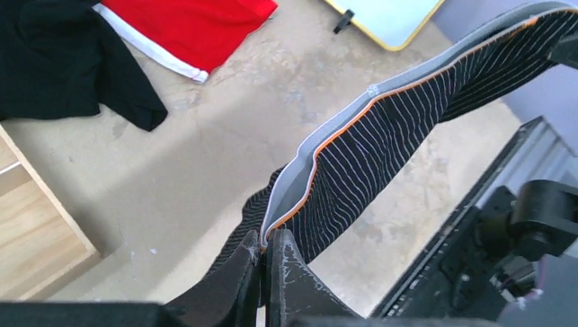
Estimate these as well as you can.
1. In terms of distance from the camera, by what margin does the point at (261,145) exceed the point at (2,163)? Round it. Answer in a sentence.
The additional distance from the camera to the point at (261,145), beyond the point at (2,163), is 11 centimetres.
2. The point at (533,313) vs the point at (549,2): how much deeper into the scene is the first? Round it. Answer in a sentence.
The depth of the point at (533,313) exceeds that of the point at (549,2) by 31 centimetres.
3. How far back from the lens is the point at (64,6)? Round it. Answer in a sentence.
The estimated depth of the point at (64,6) from the camera is 41 centimetres.
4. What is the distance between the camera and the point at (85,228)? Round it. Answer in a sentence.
Along the camera's viewing axis, the point at (85,228) is 41 centimetres out.
